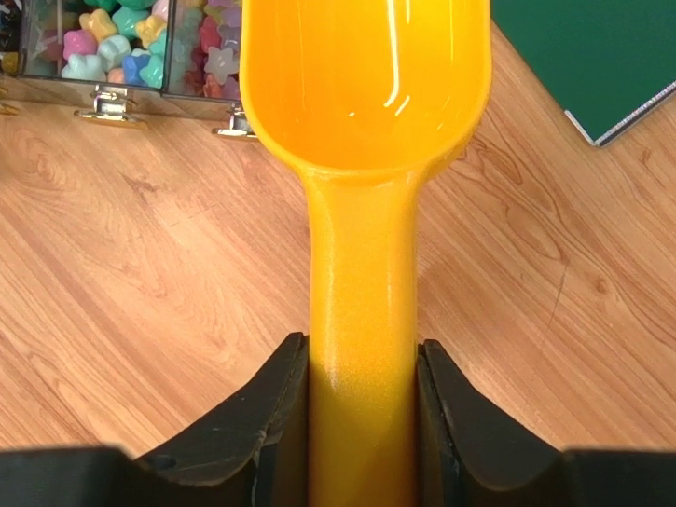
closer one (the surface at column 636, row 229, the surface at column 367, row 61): the surface at column 367, row 61
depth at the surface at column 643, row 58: 34.6cm
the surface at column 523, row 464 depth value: 6.9cm
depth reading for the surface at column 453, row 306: 37.2cm
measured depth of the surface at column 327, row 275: 12.4cm
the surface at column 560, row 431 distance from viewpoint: 36.5cm
